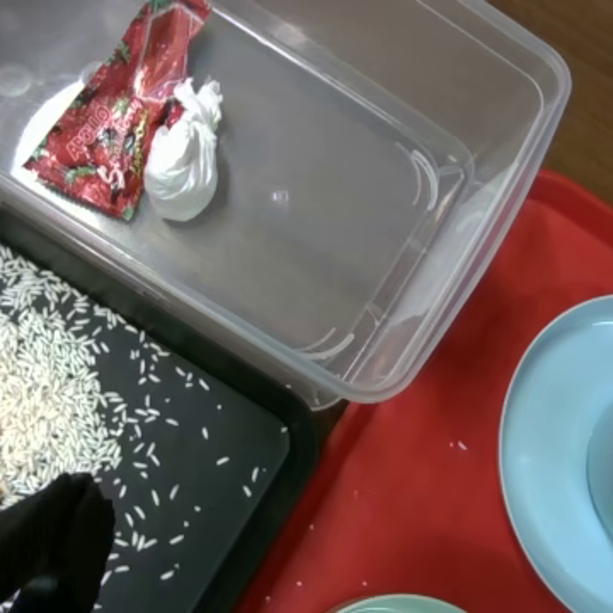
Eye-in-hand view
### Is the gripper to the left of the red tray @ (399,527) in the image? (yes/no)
Yes

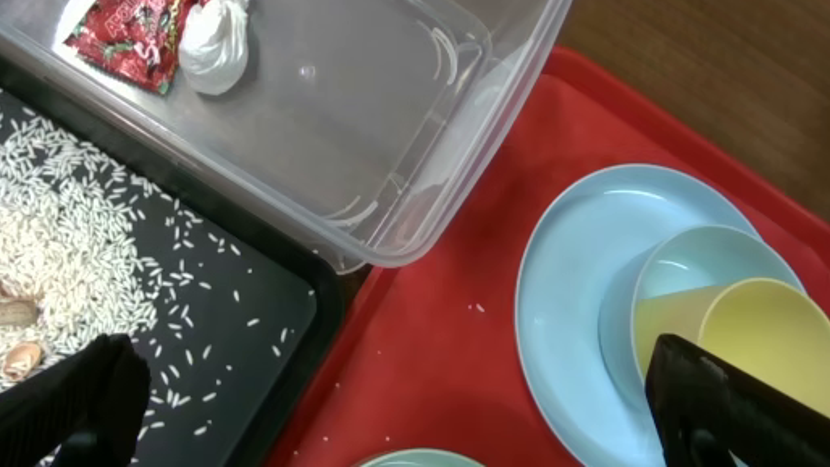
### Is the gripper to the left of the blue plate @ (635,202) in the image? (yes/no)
Yes

